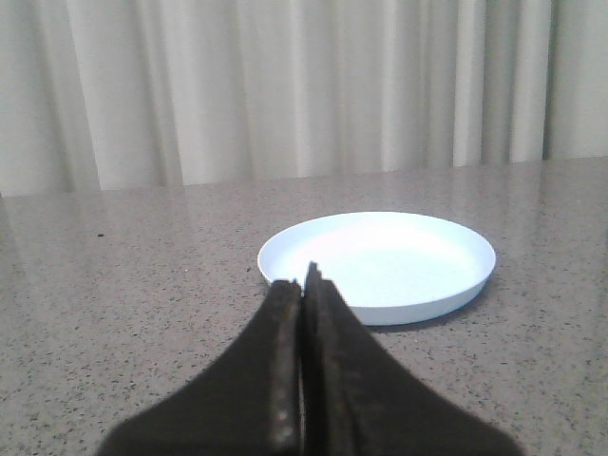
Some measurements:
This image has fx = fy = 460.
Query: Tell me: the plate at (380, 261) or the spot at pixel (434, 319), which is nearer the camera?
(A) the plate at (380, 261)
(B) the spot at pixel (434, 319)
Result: (B)
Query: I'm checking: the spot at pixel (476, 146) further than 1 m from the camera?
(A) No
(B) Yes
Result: (A)
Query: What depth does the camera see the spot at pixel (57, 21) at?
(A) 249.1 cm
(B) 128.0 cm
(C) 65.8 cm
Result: (C)
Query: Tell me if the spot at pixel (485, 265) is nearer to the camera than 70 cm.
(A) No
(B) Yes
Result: (B)
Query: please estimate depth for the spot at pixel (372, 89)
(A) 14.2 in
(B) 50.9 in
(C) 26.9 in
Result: (C)
